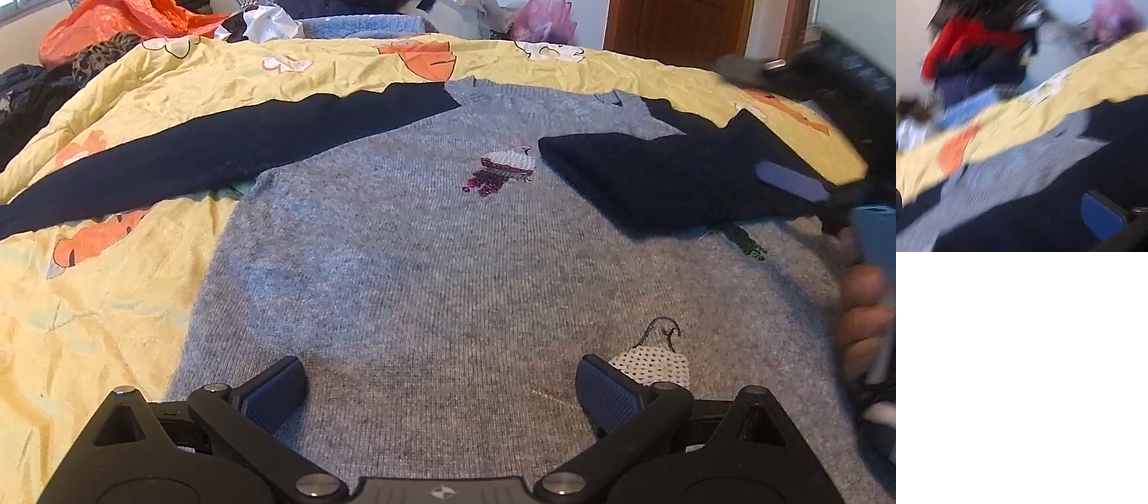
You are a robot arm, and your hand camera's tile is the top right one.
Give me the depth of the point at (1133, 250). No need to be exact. 7 cm
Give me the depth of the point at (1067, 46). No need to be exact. 164 cm
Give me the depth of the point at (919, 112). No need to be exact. 246 cm
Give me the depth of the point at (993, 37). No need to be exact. 164 cm
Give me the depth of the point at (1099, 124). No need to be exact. 32 cm
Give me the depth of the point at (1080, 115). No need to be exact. 37 cm
